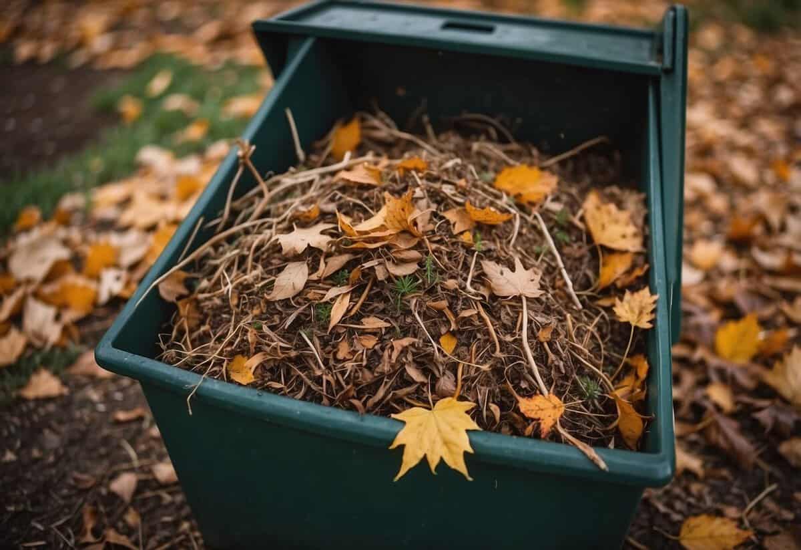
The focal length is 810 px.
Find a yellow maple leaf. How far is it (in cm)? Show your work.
Location: (436, 436)
Edge pixels: (390, 448), (472, 420)
Size in the image = sqrt((472 - 390)^2 + (448 - 420)^2) = 87 px
Actual size: about 8.3 cm
Distance from the camera = focal length * actual size / size in the image = 810 * 8.3 / 87 = 77.3 cm
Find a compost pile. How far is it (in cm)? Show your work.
Location: (430, 281)
Edge pixels: (173, 268), (654, 297)
Size in the image = sqrt((654 - 173)^2 + (297 - 268)^2) = 482 px
Actual size: about 54.9 cm
Distance from the camera = focal length * actual size / size in the image = 810 * 54.9 / 482 = 92.3 cm
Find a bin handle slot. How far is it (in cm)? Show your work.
Location: (468, 27)
Edge pixels: (442, 25), (494, 29)
Size in the image = sqrt((494 - 442)^2 + (29 - 25)^2) = 52 px
Actual size: about 7.9 cm
Distance from the camera = focal length * actual size / size in the image = 810 * 7.9 / 52 = 123.1 cm
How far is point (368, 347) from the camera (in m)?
0.867
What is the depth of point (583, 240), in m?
1.066
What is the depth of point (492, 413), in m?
0.853
